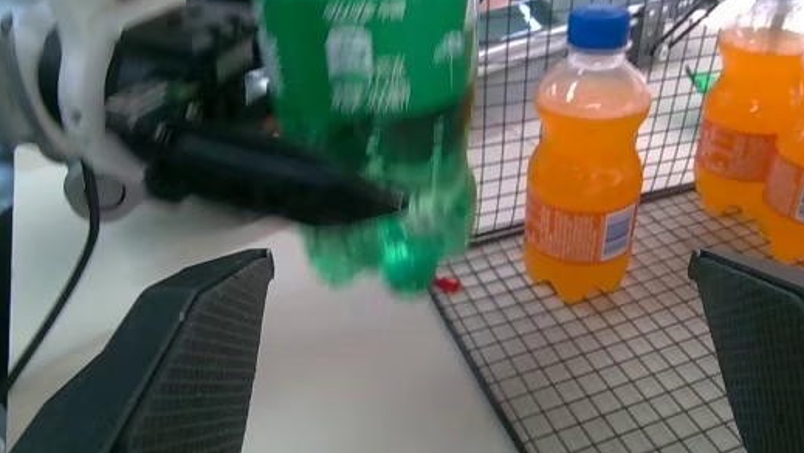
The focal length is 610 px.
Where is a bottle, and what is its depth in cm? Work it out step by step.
Pixel: (364, 61)
Edge pixels: (268, 76), (474, 76)
Size in the image = 474 - 268 = 206 px
Actual size ~ 5.8 cm
Distance = focal length * actual size / size in the image = 610 * 5.8 / 206 = 17.2 cm
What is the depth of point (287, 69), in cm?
16.5
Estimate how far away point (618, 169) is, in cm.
30.3
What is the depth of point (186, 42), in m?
0.193
